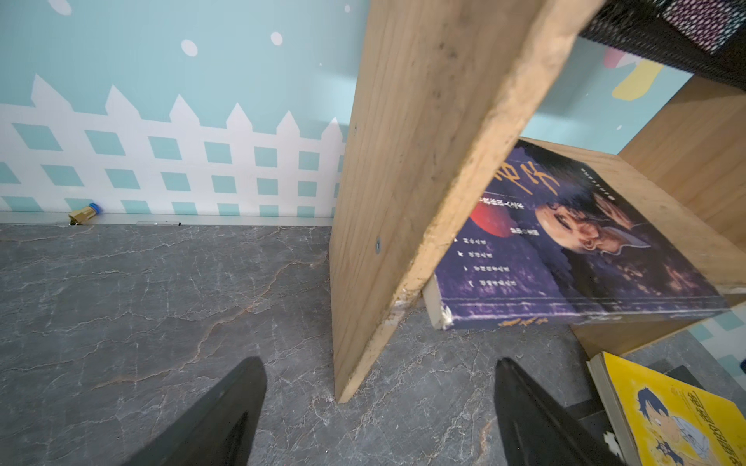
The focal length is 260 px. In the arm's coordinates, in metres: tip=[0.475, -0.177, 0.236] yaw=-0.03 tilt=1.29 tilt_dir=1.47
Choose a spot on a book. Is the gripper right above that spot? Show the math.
Book: pixel (555, 253)
Where the gripper would land: (317, 465)
Error right in the image ≈ 0.109 m
Error up in the image ≈ 0.069 m
Image right, in the arm's axes = (cos(yaw), sin(yaw)) = (cos(-0.03), sin(-0.03)) = (1.000, -0.030)
Image up, in the arm's axes = (-sin(yaw), cos(yaw)) = (0.030, 1.000)
Move = error right · image right + error up · image up = 0.109 · (1.000, -0.030) + 0.069 · (0.030, 1.000) = (0.111, 0.066) m
Goal = tip + move = (0.475, -0.177) + (0.111, 0.066) = (0.586, -0.111) m
Distance to move = √(0.111² + 0.066²) = 0.129 m
Lined up (within 0.02 m)? 0.129 ≥ 0.02, so no
